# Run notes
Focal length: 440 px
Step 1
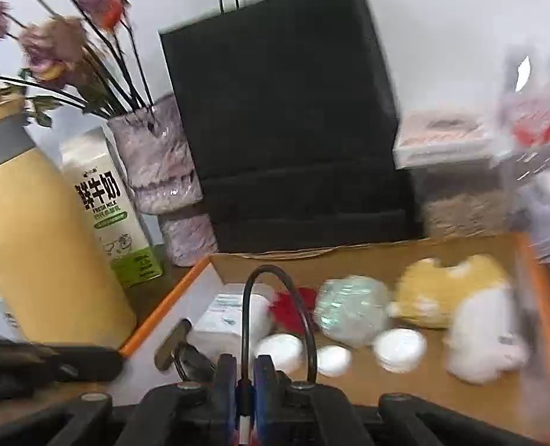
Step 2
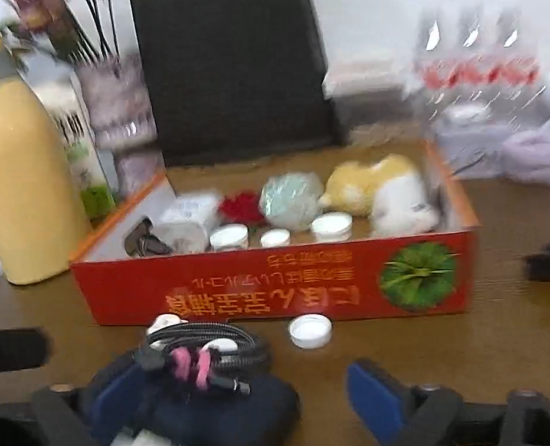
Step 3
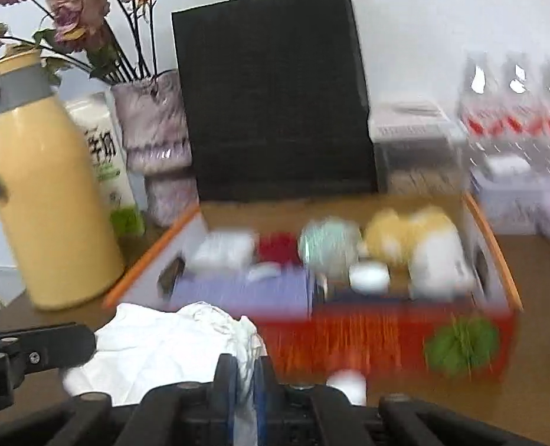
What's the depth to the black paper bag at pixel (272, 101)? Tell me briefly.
Roughly 22.3 inches from the viewpoint.
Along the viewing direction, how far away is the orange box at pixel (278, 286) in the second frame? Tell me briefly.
Somewhere near 12.6 inches.
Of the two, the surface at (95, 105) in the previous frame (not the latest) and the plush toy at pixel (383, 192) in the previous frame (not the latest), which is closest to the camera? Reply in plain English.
Looks like the plush toy at pixel (383, 192) in the previous frame (not the latest).
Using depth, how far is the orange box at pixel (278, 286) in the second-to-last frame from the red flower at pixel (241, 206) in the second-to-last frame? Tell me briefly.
Roughly 7.6 inches.
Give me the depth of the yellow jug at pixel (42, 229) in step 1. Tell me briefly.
16.1 inches or so.
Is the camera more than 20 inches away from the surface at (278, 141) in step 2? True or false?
true
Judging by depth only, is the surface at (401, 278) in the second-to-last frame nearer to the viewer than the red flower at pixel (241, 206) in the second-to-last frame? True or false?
true
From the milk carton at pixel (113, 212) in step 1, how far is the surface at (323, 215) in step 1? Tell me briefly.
Roughly 11.5 inches in a straight line.
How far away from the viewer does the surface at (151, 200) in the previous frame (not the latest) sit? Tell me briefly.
I'd estimate 19.7 inches.
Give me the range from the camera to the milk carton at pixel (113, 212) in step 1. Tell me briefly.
About 23.1 inches from the camera.
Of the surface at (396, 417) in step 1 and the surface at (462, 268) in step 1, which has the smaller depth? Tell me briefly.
The surface at (396, 417) in step 1 is in front.
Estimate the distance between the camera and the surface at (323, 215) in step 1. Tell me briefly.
I'd say 20.4 inches.
